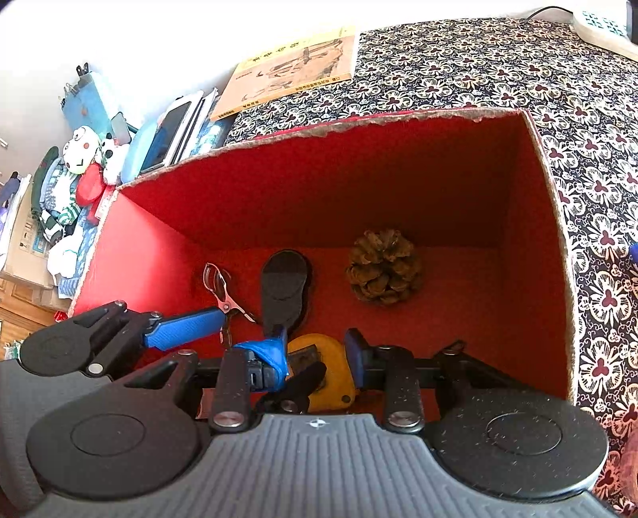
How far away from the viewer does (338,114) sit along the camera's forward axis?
1.029ft

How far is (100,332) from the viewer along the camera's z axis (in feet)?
0.390

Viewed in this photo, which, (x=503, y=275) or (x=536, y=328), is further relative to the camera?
(x=503, y=275)

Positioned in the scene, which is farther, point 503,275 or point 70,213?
point 70,213

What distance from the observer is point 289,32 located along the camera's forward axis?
417 mm

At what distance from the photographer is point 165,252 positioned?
0.256m

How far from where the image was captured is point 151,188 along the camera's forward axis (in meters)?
0.196

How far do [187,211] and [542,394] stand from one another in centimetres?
24.7

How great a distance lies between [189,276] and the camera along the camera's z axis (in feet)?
0.930

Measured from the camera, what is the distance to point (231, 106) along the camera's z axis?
416 mm

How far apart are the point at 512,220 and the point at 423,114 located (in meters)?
0.076

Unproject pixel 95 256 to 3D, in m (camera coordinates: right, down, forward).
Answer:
(-0.178, -0.002, 0.188)

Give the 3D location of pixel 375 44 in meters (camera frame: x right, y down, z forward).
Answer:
(0.086, -0.323, 0.356)

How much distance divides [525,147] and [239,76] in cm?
51.7

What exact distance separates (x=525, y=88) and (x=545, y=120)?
0.171ft

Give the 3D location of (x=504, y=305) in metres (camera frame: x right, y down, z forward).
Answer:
(0.119, 0.029, 0.164)

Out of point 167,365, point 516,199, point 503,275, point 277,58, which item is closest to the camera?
point 167,365

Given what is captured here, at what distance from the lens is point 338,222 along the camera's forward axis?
0.651 feet

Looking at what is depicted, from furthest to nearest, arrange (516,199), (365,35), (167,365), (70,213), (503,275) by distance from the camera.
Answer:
(70,213) → (365,35) → (503,275) → (516,199) → (167,365)

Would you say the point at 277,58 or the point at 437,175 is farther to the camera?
the point at 277,58

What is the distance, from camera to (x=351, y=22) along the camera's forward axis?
0.381 m

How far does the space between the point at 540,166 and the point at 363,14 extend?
46.5 centimetres

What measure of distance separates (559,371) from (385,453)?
0.193 ft
